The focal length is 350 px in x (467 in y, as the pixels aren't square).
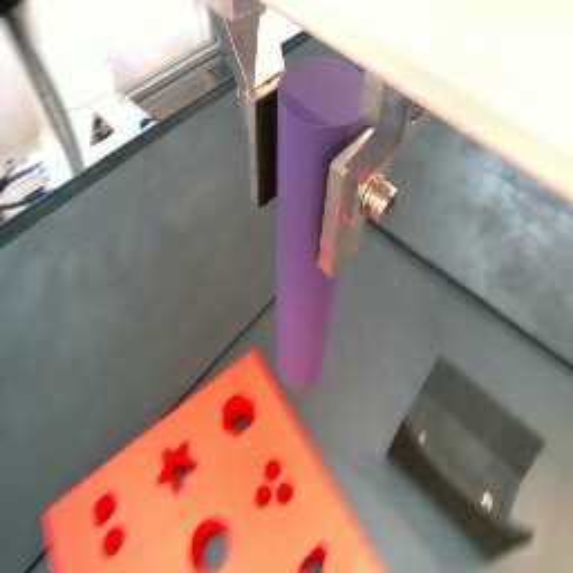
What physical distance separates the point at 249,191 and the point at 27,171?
0.39 m

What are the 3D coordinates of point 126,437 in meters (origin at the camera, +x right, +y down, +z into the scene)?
(-0.172, 0.125, 0.391)

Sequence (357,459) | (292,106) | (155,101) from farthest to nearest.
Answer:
(155,101) → (357,459) → (292,106)

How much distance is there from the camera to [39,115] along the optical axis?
460mm

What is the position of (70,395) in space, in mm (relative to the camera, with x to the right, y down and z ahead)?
(-217, 83, 361)

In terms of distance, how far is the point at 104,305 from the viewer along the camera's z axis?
379 mm

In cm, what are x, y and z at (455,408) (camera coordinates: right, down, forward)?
(20.4, 10.4, 40.4)

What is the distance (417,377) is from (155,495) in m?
0.32

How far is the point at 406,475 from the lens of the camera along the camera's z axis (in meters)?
0.38

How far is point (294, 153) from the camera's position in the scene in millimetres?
133

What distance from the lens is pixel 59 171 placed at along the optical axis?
0.51 m

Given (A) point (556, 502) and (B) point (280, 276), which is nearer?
(B) point (280, 276)

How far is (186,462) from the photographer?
0.36 meters

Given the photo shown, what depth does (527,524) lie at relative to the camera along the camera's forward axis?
1.169 feet

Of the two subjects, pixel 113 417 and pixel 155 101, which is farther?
pixel 155 101

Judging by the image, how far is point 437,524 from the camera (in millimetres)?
358

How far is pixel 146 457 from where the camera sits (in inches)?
13.68

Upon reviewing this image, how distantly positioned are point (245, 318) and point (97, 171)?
217 mm

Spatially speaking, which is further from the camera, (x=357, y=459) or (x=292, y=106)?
(x=357, y=459)

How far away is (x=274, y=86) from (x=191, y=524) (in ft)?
0.98

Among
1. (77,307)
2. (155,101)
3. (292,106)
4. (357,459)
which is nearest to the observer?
(292,106)

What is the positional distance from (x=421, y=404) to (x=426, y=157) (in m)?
0.28

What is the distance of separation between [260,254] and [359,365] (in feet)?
0.56
